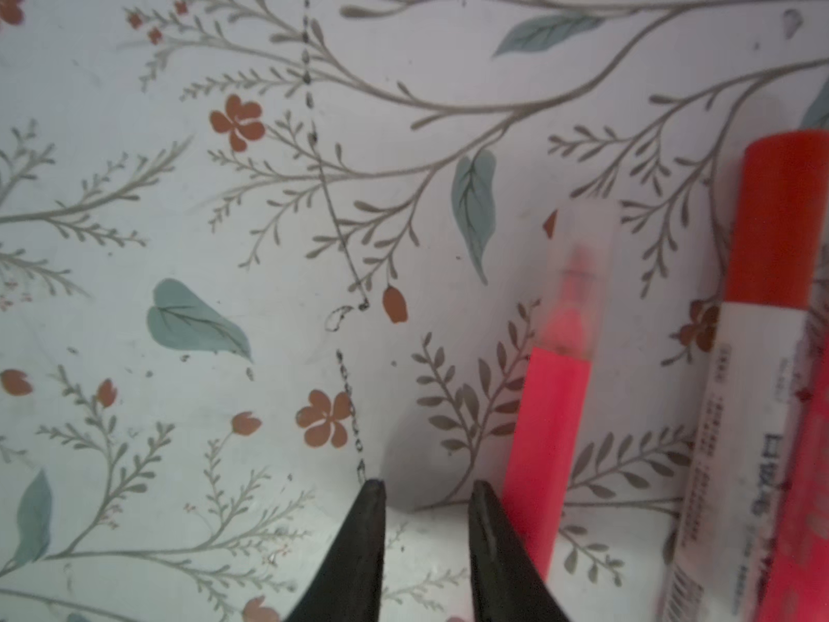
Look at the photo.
With the gripper as reference, the red-and-white pen at <758, 377> sits to the right.
The side of the gripper that the bright pink pen at <546, 430> is on is the right.
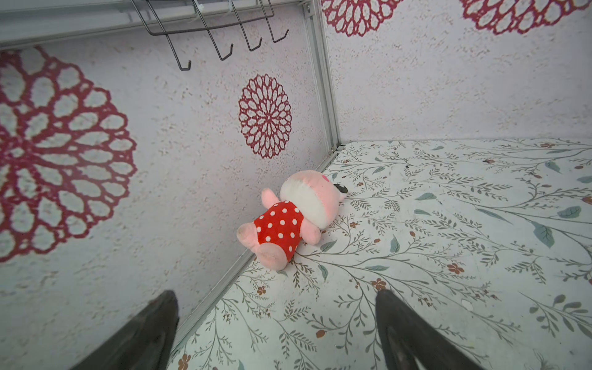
With the gripper as reference, the pink plush toy at <288, 224> sits to the right.
